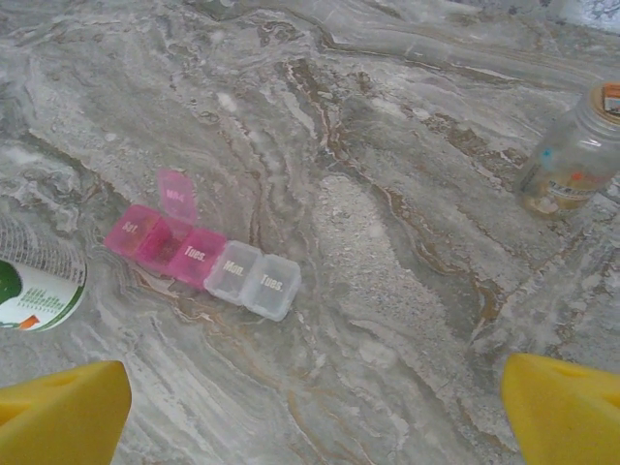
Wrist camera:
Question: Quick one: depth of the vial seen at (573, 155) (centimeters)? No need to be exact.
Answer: It's about 24 cm away.

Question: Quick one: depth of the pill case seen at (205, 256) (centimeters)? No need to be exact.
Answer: It's about 26 cm away.

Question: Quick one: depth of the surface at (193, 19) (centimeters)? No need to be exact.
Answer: It's about 44 cm away.

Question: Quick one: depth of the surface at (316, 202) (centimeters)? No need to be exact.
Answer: It's about 31 cm away.

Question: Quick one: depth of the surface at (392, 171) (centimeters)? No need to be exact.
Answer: It's about 32 cm away.

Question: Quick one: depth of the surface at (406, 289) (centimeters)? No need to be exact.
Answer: It's about 27 cm away.

